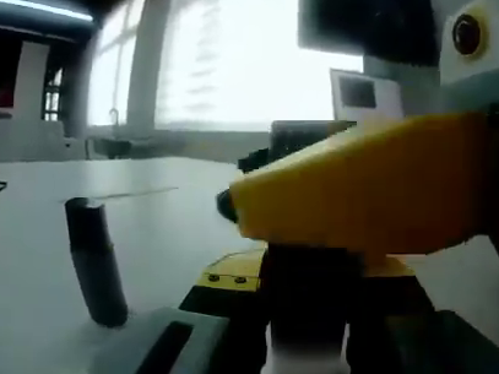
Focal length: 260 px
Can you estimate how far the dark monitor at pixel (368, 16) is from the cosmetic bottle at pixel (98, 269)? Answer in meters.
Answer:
1.08 m.
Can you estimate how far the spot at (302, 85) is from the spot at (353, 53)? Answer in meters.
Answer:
0.44 m.
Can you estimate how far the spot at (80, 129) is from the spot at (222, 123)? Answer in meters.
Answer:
3.52 m.
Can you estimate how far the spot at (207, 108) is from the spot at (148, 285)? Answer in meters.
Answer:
1.62 m.
